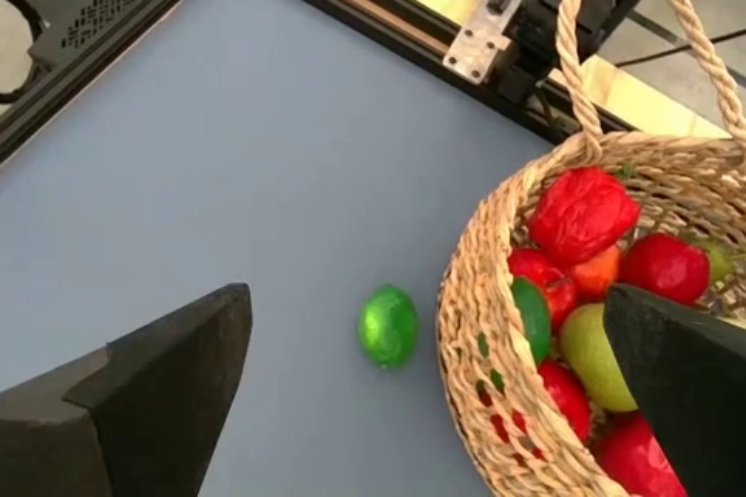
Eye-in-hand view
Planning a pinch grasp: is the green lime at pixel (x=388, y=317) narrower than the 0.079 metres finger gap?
Yes

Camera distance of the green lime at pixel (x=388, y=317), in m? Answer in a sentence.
The image puts the green lime at pixel (x=388, y=317) at a depth of 0.408 metres.

